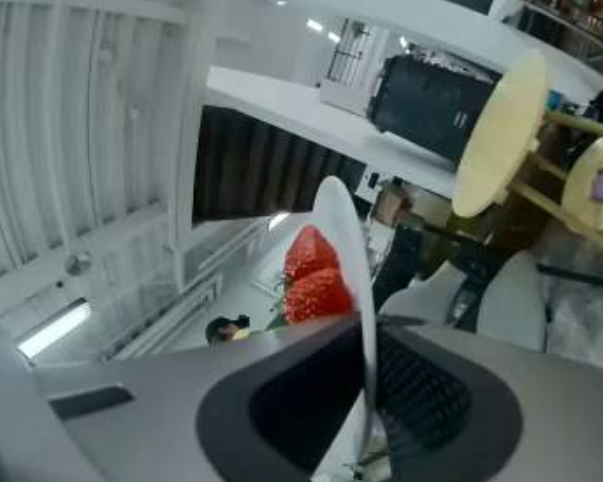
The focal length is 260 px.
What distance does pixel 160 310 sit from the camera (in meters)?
3.155

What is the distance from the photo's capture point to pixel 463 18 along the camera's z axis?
79.9 cm

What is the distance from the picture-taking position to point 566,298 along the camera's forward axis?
80.9 centimetres

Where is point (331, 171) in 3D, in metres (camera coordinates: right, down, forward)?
(0.354, -0.853, 3.217)

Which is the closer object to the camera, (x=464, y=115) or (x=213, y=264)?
(x=464, y=115)

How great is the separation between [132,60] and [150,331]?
255.9cm

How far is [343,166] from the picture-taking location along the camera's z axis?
3.153 meters

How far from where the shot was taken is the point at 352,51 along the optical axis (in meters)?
4.854

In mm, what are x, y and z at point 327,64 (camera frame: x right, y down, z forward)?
(448, -3984, 5217)

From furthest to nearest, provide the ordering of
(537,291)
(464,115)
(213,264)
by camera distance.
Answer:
(213,264)
(464,115)
(537,291)

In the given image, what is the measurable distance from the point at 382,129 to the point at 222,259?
2.617m

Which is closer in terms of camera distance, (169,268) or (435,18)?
(435,18)

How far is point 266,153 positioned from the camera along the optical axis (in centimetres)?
273.4

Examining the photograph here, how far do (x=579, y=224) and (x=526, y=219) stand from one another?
0.718 meters

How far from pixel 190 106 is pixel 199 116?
5.81 inches

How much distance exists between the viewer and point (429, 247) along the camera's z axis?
1.518 metres

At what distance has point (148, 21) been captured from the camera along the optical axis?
4.480ft
